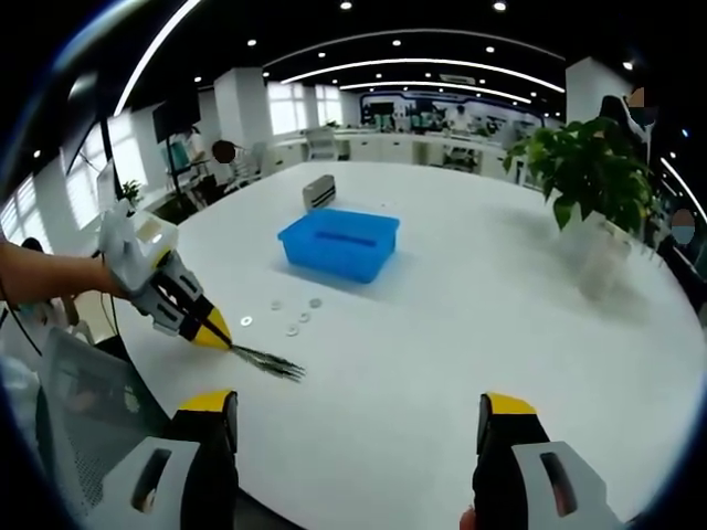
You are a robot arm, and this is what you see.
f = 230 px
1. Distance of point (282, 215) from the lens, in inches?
21.6 in.
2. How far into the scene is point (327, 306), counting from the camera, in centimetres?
29.8 cm.
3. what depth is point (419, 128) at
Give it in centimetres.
445.7 cm.
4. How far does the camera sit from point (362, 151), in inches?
99.6 in.
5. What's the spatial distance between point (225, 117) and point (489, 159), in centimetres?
427.6 cm.
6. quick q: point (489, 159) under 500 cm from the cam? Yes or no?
Yes.
